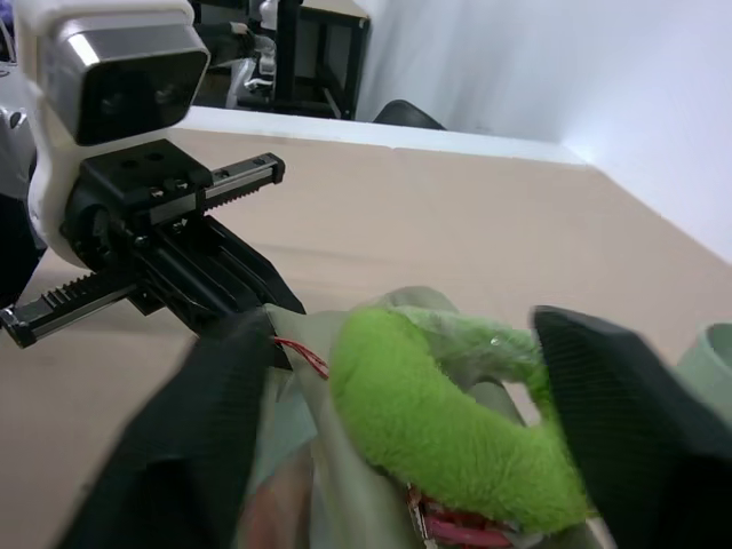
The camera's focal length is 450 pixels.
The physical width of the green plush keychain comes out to 48 mm.
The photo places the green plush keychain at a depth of 94 mm.
